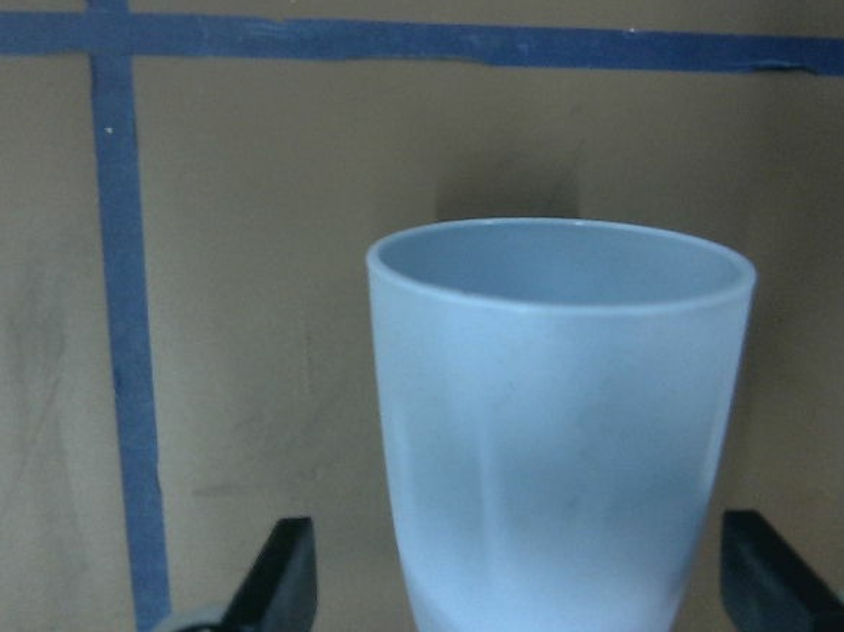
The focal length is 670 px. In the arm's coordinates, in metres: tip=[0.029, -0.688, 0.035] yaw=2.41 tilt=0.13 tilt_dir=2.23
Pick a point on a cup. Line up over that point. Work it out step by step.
Cup: pixel (562, 416)
Spot straight below the gripper: (513, 529)
Gap right in the image: about 0.006 m
Gap up in the image: about 0.037 m
Image right, in the arm's axes = (cos(yaw), sin(yaw)) = (cos(2.41), sin(2.41)) = (-0.744, 0.668)
Image up, in the arm's axes = (-sin(yaw), cos(yaw)) = (-0.668, -0.744)
Move = gap right * image right + gap up * image up = 0.006 * (-0.744, 0.668) + 0.037 * (-0.668, -0.744) = (-0.029, -0.024) m
Target = tip + move = (0.029, -0.688) + (-0.029, -0.024) = (0.000, -0.712) m
Distance to move = sqrt((-0.029)^2 + (-0.024)^2) = 0.038 m
Lined up before the move (within 0.02 m)? 0.038 >= 0.02, so no
